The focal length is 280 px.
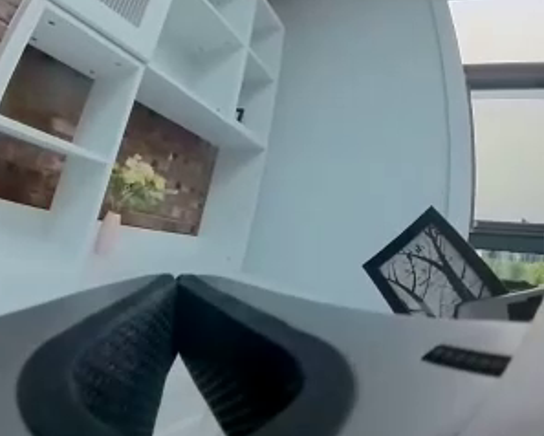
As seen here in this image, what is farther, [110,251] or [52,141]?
[110,251]

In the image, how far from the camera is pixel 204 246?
1218 mm

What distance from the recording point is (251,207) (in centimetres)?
115.3

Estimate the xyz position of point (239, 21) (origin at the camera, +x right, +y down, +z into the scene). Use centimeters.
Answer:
(-8.6, -76.9, 91.6)

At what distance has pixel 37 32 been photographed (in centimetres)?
35.2

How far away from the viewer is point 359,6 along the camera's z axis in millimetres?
1354

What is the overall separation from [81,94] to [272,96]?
31.72 inches

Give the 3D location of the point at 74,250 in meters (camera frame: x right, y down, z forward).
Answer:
(-0.415, 0.095, 0.512)

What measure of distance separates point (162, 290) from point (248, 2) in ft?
3.952

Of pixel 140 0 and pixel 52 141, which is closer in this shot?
pixel 52 141

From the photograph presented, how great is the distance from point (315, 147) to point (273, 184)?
278 mm

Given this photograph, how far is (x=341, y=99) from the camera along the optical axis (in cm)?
135.9

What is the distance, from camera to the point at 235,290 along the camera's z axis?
0.340 feet

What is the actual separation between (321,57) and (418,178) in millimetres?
810

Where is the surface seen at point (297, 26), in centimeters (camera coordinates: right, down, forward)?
(23.2, -114.3, 148.3)

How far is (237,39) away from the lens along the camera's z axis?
0.852 metres

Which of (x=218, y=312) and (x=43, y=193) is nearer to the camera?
(x=218, y=312)

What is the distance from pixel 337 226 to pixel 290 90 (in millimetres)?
762

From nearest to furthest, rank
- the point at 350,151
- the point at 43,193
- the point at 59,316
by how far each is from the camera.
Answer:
1. the point at 59,316
2. the point at 43,193
3. the point at 350,151

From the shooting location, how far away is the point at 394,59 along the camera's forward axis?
1.280 metres

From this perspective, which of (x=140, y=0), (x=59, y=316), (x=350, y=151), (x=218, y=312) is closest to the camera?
(x=59, y=316)

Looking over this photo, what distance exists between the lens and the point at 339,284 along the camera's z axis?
1286 mm

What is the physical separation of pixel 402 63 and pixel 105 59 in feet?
4.500
